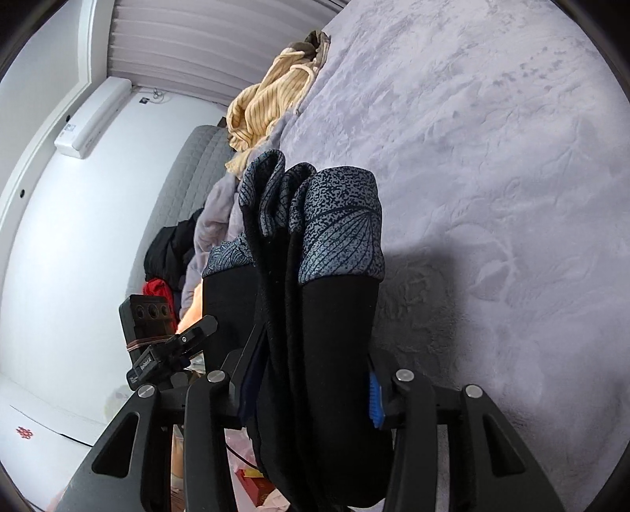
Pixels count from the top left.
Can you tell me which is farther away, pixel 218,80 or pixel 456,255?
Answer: Pixel 218,80
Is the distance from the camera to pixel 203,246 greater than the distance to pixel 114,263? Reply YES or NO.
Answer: NO
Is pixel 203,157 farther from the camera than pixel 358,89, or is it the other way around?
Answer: Pixel 203,157
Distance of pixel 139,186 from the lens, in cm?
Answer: 143 cm
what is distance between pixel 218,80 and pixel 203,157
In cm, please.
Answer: 87 cm
